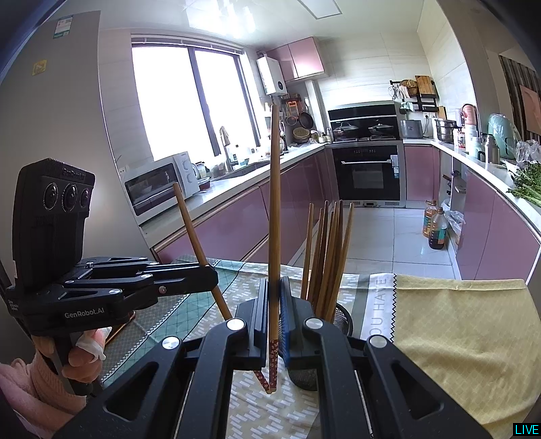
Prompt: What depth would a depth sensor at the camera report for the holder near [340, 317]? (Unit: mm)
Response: 212

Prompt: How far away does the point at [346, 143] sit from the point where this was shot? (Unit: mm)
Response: 2014

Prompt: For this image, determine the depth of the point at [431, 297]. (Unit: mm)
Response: 261

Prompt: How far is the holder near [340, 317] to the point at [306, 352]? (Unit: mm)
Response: 165

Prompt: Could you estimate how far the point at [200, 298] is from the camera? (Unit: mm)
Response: 429

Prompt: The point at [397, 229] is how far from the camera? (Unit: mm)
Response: 1716

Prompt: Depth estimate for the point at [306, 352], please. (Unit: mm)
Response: 68

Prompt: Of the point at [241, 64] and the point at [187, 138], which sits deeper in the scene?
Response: point at [241, 64]

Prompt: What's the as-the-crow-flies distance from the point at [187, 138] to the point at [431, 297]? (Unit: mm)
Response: 1791

